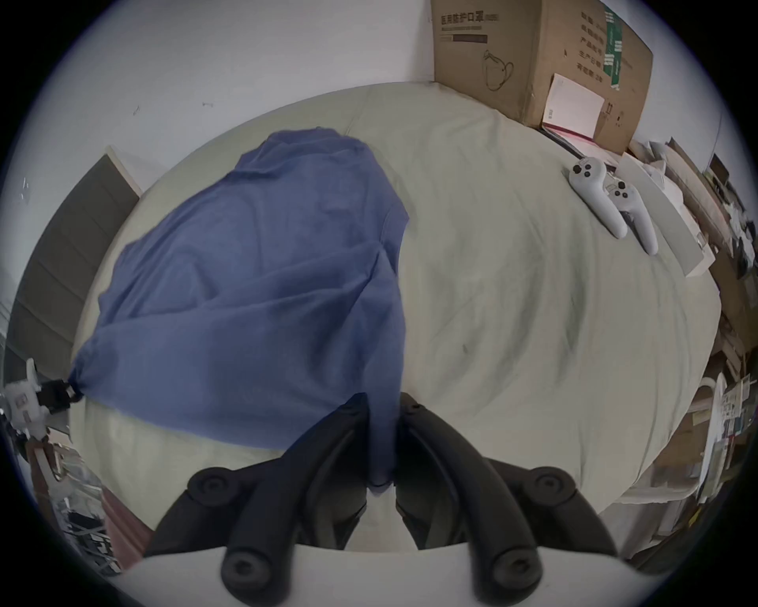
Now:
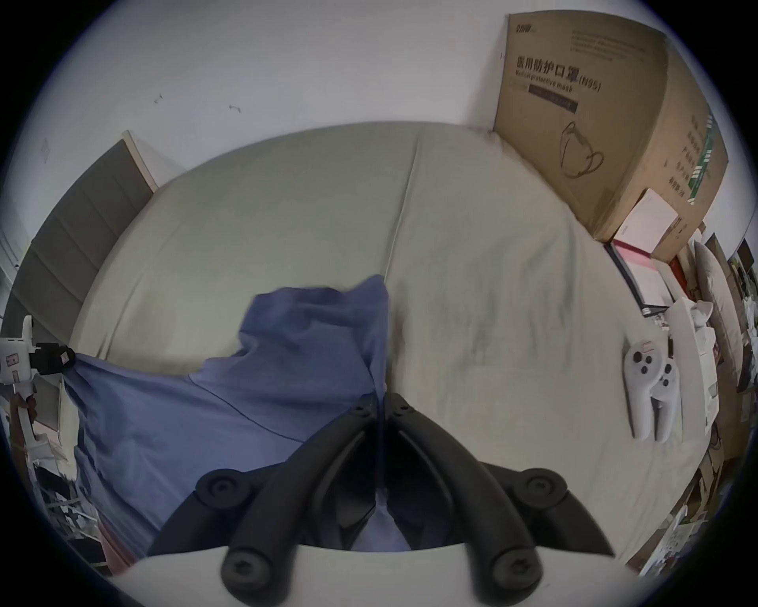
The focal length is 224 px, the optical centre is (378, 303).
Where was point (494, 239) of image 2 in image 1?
[424, 124]
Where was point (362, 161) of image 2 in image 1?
[321, 111]
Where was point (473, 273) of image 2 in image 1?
[406, 137]
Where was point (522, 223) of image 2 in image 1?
[449, 117]
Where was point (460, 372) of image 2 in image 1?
[402, 173]
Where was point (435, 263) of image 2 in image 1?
[377, 137]
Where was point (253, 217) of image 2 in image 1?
[241, 157]
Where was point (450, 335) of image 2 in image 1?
[391, 160]
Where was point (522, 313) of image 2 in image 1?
[449, 148]
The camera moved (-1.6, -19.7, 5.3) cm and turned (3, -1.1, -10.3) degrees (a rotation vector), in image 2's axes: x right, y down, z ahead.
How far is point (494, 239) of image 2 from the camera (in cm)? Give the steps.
Same point in image 1: (424, 124)
Lens distortion: too large to triangulate
Estimated depth ≈ 27.5 cm
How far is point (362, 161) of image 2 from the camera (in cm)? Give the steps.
Same point in image 1: (321, 111)
Lens distortion: too large to triangulate
Estimated depth ≈ 40.7 cm
